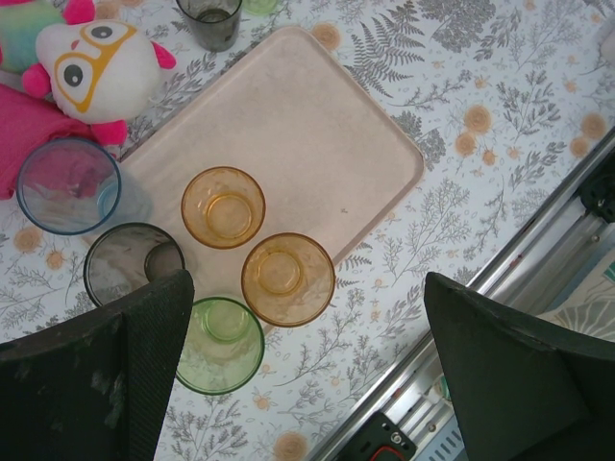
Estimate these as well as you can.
> Between the grey tumbler at (x=133, y=264) and point (x=381, y=82), how much farther out is the latter in inches? Digits only.
3.5
> Between point (x=32, y=271) and point (x=548, y=224), how much farther out is the latter in inches? Digits only.
3.4
> In this picture, how far from the camera is point (x=373, y=65) in inches? Digits only.
19.9
